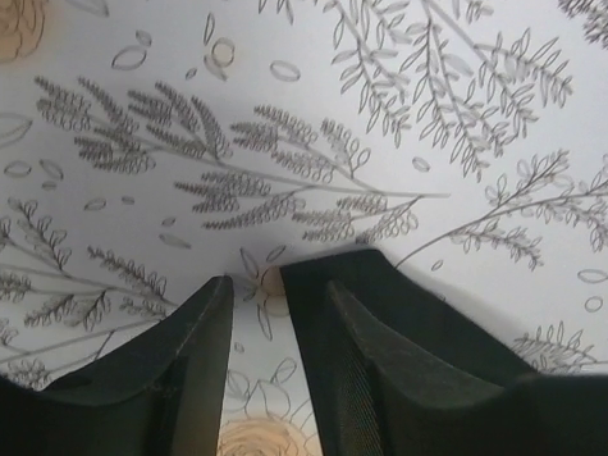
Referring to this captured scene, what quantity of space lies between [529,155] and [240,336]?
0.103 meters

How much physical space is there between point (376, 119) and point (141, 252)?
0.077m

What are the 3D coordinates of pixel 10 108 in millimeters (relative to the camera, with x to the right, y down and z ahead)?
(-74, -30, 123)

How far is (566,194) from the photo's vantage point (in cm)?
15.8

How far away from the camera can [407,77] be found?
0.449 feet

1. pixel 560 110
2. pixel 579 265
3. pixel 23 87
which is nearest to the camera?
pixel 23 87

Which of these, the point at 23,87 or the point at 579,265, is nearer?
the point at 23,87

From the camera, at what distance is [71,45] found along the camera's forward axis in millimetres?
120

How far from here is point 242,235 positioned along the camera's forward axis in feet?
0.478

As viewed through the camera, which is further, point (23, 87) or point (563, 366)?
point (563, 366)

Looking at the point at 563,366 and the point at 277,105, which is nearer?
the point at 277,105

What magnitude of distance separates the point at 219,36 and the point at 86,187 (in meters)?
0.054

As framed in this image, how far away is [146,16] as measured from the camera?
0.396 ft

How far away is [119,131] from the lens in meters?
0.129

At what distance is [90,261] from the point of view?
141 millimetres

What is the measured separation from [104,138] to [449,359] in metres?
0.128

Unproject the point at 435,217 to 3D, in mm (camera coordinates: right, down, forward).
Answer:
(40, -3, 154)

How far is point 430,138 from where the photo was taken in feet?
0.473

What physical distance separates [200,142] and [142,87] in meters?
0.020

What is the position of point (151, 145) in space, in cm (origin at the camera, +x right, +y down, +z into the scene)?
(-4.1, -2.2, 13.2)

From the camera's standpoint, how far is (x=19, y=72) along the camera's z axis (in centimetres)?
12.0

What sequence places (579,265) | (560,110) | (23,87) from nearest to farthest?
(23,87)
(560,110)
(579,265)

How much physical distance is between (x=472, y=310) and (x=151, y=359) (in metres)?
0.117
